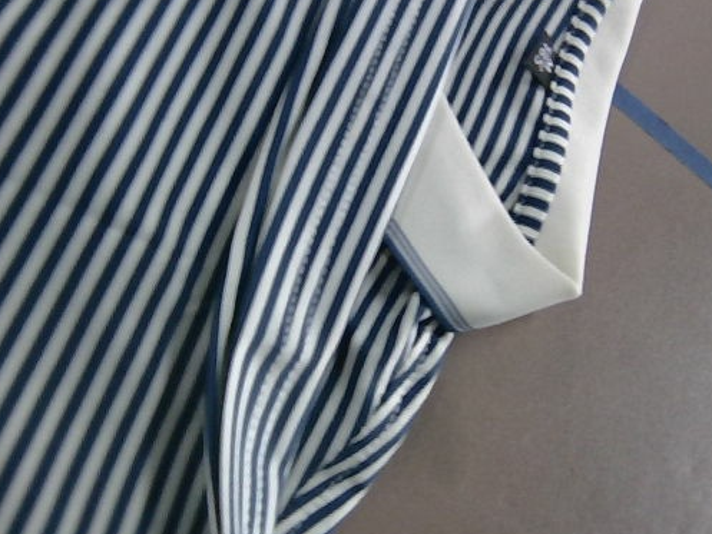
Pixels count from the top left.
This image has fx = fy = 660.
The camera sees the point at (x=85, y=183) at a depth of 15.5 cm.
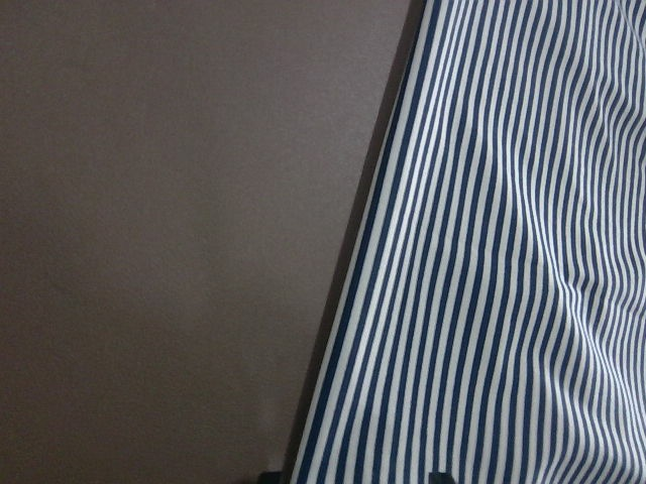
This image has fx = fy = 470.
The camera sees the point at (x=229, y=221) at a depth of 15.6 cm.
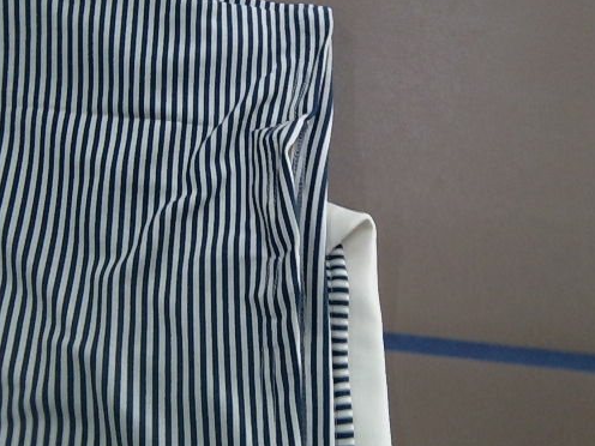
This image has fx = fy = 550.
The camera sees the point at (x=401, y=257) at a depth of 31.5 cm.
